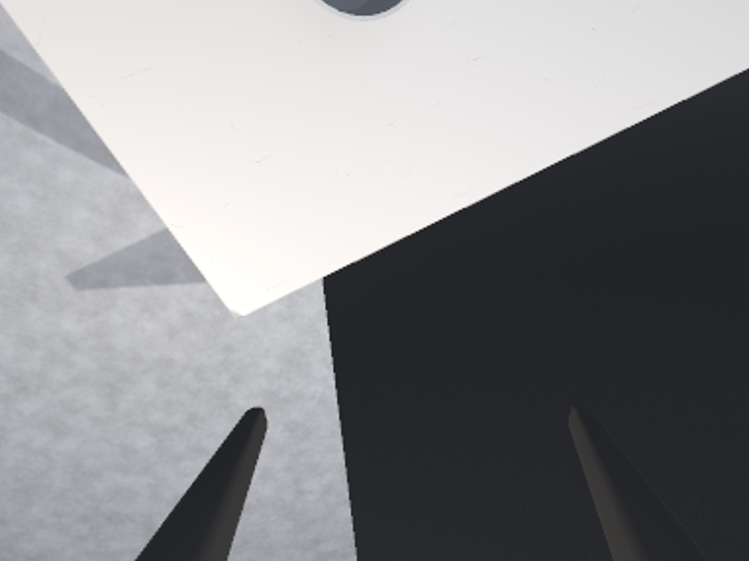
Q: From fingertips to the point at 448,146, what's the distance?
A) 14.1 inches
B) 4.0 inches
C) 7.5 inches
A: A
Q: how far sideways is the point at 524,91 from the tool tip
A) right: 4.2 inches
B) left: 4.2 inches
A: A
Q: Would the point at 524,91 remain out ahead of the end effector after it moves 6 inches forward?
A) No
B) Yes
A: B
